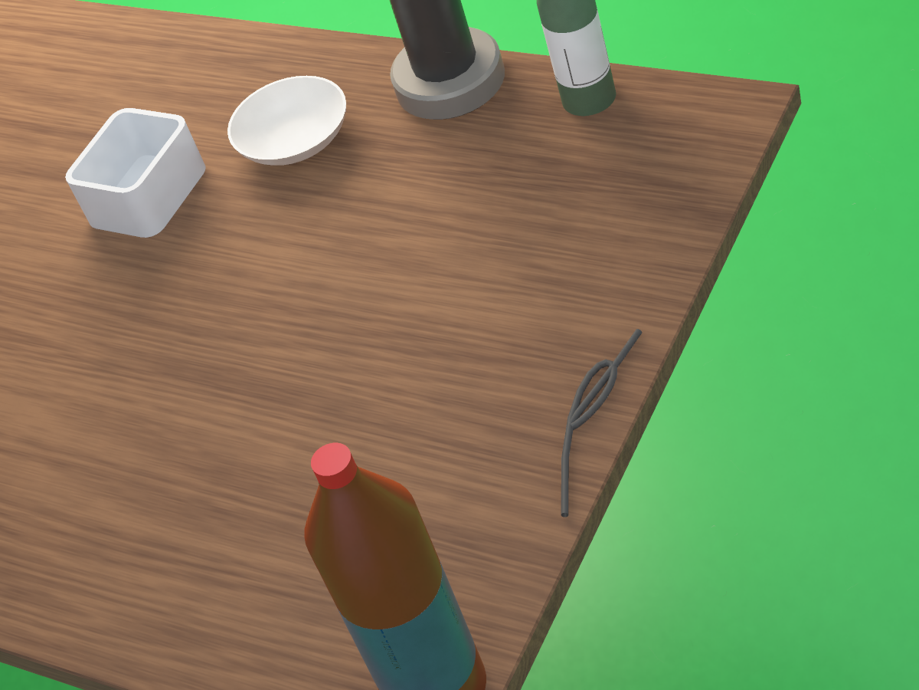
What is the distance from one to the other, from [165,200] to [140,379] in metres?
0.240

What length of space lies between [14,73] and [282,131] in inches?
16.69

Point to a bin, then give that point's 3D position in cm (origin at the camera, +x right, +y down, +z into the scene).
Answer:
(126,164), at (-38.1, -20.6, 208.9)

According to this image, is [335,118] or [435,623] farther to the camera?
[335,118]

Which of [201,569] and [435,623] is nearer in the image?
[435,623]

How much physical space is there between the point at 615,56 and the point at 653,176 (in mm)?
1182

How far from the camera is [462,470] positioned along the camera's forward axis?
1.686 metres

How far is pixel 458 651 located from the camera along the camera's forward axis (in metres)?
1.460

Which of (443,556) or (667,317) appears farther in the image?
(667,317)

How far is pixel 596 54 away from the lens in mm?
1921

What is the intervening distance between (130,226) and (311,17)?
137.8 centimetres

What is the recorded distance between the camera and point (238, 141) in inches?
80.68

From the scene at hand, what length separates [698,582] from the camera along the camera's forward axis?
2.303 m

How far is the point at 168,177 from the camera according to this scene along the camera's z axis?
2.005 m

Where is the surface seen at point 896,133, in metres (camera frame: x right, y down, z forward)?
(0.658, -0.319, 2.752)

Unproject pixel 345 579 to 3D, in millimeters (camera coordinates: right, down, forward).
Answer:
(-84, 174, 1352)

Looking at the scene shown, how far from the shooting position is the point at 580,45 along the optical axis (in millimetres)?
1904

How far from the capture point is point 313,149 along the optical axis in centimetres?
199.6
